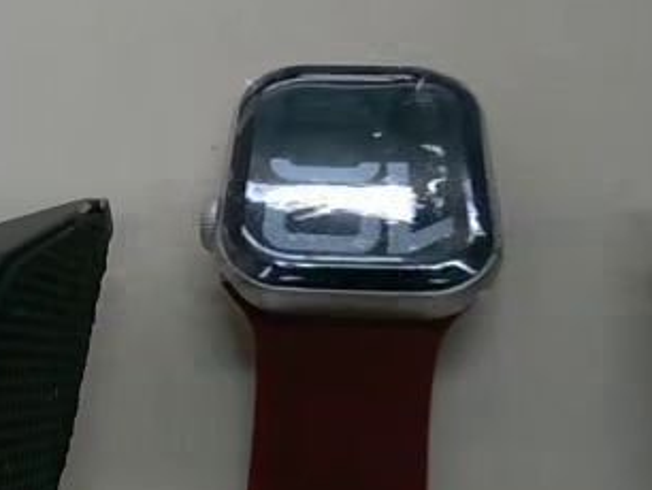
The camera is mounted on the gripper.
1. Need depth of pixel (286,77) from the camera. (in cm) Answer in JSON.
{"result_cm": 11.1}
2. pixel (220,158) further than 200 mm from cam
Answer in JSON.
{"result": false}
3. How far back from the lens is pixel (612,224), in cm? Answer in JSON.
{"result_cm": 12.0}
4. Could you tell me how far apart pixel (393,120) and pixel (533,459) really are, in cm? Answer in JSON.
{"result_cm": 4.7}
